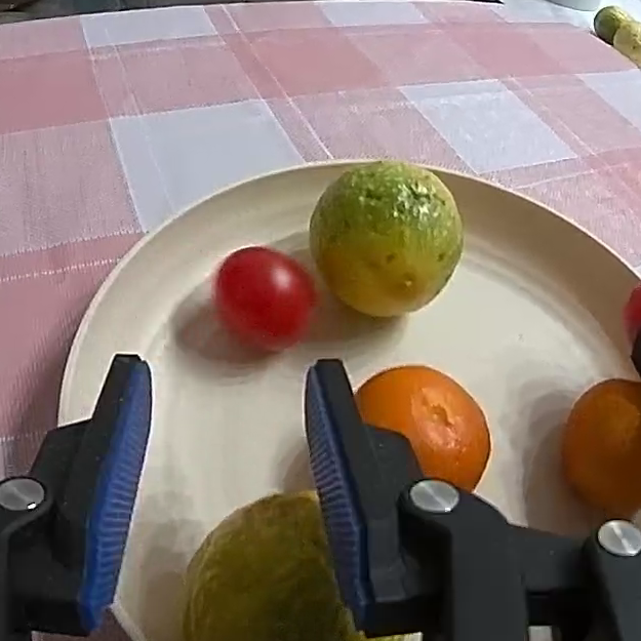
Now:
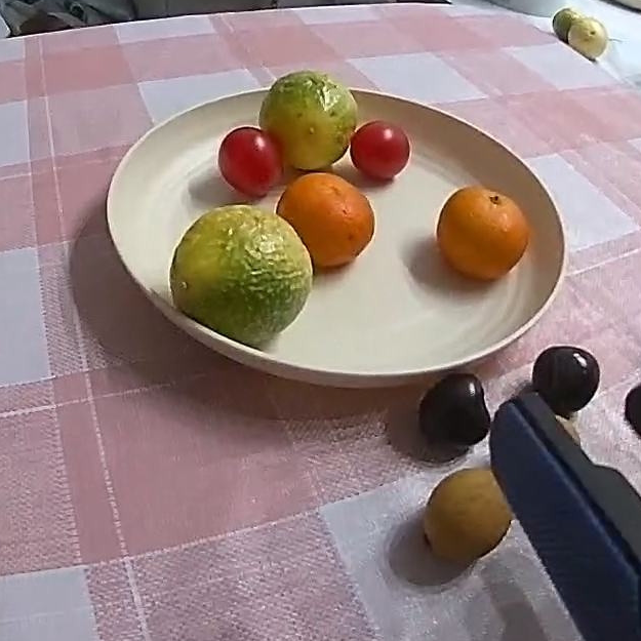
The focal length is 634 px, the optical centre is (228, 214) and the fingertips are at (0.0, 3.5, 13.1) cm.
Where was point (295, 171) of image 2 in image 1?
[348, 317]
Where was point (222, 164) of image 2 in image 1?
[218, 296]
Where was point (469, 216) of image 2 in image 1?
[617, 433]
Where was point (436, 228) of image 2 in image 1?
[559, 429]
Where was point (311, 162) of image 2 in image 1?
[383, 310]
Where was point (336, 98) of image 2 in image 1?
[447, 228]
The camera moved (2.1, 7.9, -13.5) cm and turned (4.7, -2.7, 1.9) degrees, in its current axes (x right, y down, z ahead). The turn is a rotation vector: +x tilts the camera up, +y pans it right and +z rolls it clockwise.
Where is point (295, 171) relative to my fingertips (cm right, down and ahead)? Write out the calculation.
In image 1: (348, 317)
Lens distortion: small
Without the rotation = (348, 317) rotated by (-4.7, 2.7, -1.9) degrees = (386, 368)
Disparity in y = 368 − 171 = 197 px
Pixels from centre = 368 − 214 = 154 px
Depth = (focal length × move down − pixels from centre × move ahead) / disparity = (634 × 7.9 − 154 × (-13.5)) / 197 = (5008.6 − (-2079)) / 197 = 7087.6 / 197 = 36.0 cm
Right of the camera = (x − centre x) × depth / focal length = (295 − 228) × 36.0 / 634 = 3.8 cm
Down from the camera = (y − centre y) × depth / focal length = (171 − 214) × 36.0 / 634 = -2.4 cm
Offset = (right, down, depth) − fingertips = (3.8, -2.4, 36.0) − (0.0, 3.5, 13.1) = (3.8, -5.9, 22.9) cm
Would the fingertips close on that exact spot? no
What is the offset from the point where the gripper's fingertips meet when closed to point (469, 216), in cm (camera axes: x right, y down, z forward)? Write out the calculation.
In image 1: (617, 433)
Lens distortion: too large to triangulate
Depth ≈ 28.8 cm
Right of the camera ≈ 11.5 cm
Down from the camera ≈ 0.1 cm
Offset = (right, down, depth) − fingertips = (11.5, 0.1, 28.8) − (0.0, 3.5, 13.1) = (11.5, -3.4, 15.7) cm
Would the fingertips close on that exact spot? no
